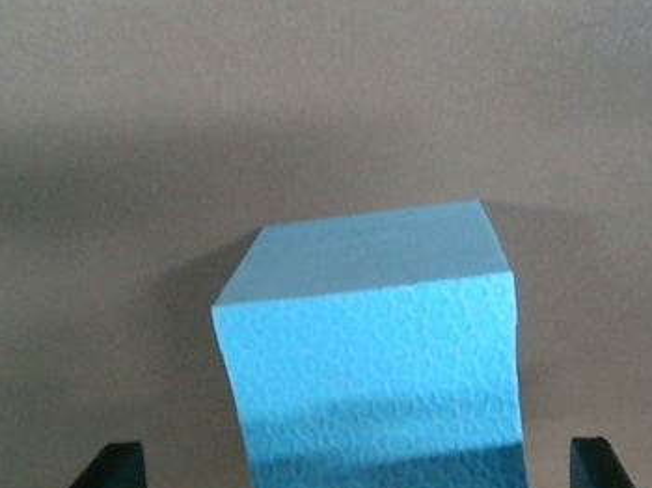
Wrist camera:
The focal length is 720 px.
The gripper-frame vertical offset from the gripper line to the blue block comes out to 26 millimeters up.
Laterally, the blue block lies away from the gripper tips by 4 millimeters right.
